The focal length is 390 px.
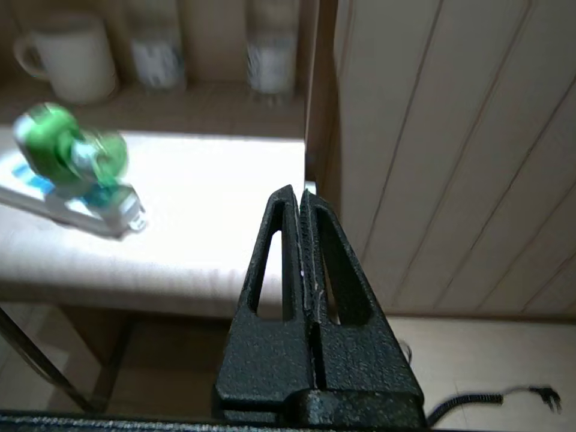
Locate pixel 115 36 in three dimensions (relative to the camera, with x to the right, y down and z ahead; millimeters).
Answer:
(-232, -242, 507)

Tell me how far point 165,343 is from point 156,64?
2.462ft

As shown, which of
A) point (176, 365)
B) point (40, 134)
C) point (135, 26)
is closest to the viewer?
point (40, 134)

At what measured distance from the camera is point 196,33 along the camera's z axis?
0.494m

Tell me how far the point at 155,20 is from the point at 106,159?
0.231 meters

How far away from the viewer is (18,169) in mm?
352

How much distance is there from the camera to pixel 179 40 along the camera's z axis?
0.465m

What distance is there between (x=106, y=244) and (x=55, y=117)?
0.109m

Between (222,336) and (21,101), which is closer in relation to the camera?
(21,101)

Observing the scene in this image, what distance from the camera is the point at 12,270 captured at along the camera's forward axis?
31.1 centimetres

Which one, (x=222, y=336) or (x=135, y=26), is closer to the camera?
(x=135, y=26)

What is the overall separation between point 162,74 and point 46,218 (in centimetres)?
23.1

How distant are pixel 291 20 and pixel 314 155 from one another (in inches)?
5.84

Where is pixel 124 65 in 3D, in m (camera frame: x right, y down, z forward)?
(-0.228, -0.210, 0.527)

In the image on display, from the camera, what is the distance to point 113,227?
1.035 feet

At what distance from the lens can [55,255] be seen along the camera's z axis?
1.039ft

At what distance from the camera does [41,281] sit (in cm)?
31.0

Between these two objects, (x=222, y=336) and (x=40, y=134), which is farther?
(x=222, y=336)

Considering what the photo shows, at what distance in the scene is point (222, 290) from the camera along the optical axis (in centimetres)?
30.3

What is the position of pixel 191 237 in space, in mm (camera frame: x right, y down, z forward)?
(-84, 19, 333)

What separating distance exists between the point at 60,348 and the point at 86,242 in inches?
32.77

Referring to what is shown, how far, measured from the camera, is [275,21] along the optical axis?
1.359 feet

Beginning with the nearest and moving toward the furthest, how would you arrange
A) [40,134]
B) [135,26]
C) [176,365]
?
[40,134]
[135,26]
[176,365]
